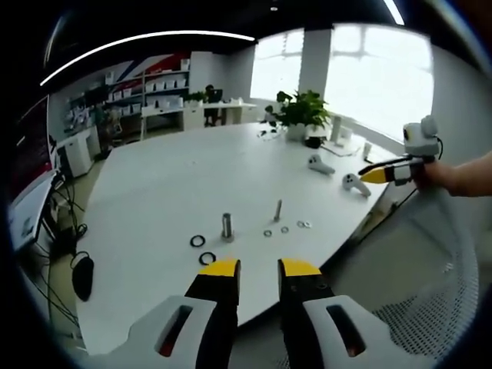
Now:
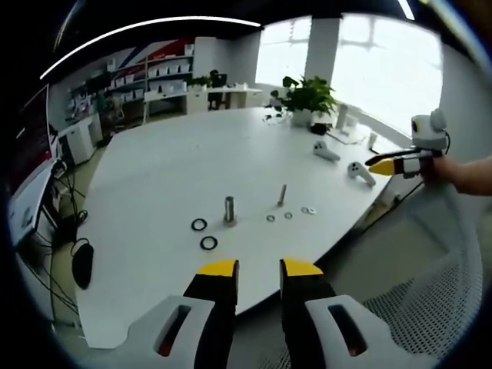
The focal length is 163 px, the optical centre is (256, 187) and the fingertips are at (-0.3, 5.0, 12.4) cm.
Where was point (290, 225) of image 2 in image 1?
[286, 239]
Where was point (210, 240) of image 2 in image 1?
[208, 255]
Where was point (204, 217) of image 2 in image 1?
[202, 234]
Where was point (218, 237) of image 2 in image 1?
[217, 253]
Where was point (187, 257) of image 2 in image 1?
[185, 272]
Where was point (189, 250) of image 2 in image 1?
[187, 266]
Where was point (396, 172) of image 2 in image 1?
[387, 180]
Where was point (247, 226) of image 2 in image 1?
[244, 241]
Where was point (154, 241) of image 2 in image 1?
[153, 257]
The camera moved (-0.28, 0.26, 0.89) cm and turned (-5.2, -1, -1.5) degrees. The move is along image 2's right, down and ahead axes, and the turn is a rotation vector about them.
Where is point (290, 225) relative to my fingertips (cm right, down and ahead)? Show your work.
Match in image 1: (286, 239)
Lens distortion: small
With the camera's turn undone = (286, 239) rotated by (5.2, 1, 1.5) degrees = (287, 224)
Parallax in x = 287 - 290 = -3 px, too small to triangulate
Estimated depth: about 35.4 cm
Right of the camera: about 7.5 cm
Down from the camera: about 8.5 cm
From the fingertips = (right, down, depth) - fingertips = (7.5, 8.5, 35.4) - (-0.3, 5.0, 12.4) = (7.8, 3.5, 23.0) cm
Between the fingers? no
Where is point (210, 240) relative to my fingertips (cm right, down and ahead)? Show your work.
Match in image 1: (208, 255)
Lens distortion: small
With the camera's turn undone = (208, 255) rotated by (5.2, 1, 1.5) degrees = (211, 237)
Parallax in y = 237 - 240 = -3 px, too small to triangulate
Estimated depth: about 30.5 cm
Right of the camera: about -9.3 cm
Down from the camera: about 10.4 cm
From the fingertips = (right, down, depth) - fingertips = (-9.3, 10.4, 30.5) - (-0.3, 5.0, 12.4) = (-9.0, 5.4, 18.1) cm
Between the fingers? no
